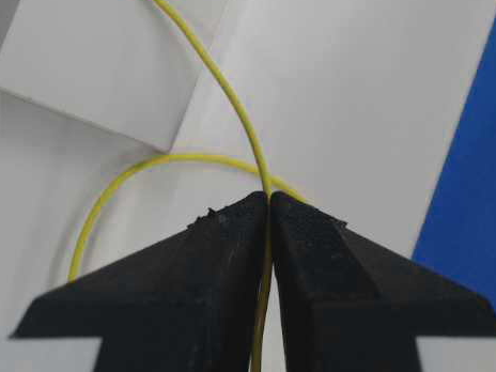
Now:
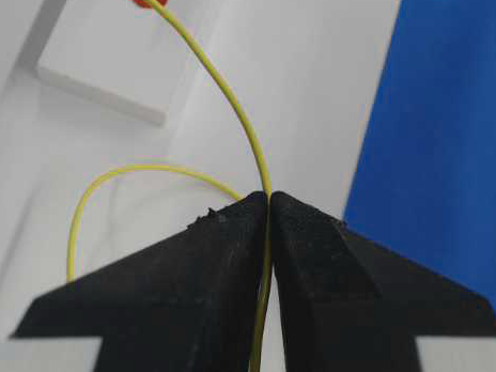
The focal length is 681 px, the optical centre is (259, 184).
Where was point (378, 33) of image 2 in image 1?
[479, 1]
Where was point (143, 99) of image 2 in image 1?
[137, 132]
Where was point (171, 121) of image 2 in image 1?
[180, 142]
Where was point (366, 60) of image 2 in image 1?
[456, 42]
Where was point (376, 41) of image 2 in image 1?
[474, 12]
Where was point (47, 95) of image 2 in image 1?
[10, 111]
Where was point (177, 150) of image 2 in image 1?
[188, 182]
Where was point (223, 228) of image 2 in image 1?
on the gripper
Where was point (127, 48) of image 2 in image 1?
[114, 54]
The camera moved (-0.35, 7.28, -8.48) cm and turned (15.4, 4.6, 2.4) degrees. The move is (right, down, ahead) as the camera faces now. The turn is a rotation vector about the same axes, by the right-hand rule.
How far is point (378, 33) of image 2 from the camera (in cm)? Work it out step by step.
Same point in image 1: (479, 1)
Lens distortion: small
With the camera's turn undone = (479, 1) rotated by (-15.4, -4.6, -2.4) degrees = (410, 183)
Shift in y = 183 - 33 = 150 px
Pixels from centre = 183 - 184 = -1 px
Depth = (focal length · move down - pixels from centre · move ahead) / shift = (681 · 7.28 - (-1) · (-8.48)) / 150 = (4957.68 - 8.48) / 150 = 4949.2 / 150 = 33.0 cm
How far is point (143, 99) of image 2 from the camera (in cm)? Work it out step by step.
Same point in image 1: (137, 132)
Lens distortion: small
With the camera's turn undone = (137, 132) rotated by (-15.4, -4.6, -2.4) degrees = (78, 324)
Shift in y = 324 - 99 = 225 px
Pixels from centre = 324 - 184 = 140 px
Depth = (focal length · move down - pixels from centre · move ahead) / shift = (681 · 7.28 - 140 · (-8.48)) / 225 = (4957.68 - (-1187.2)) / 225 = 6144.88 / 225 = 27.3 cm
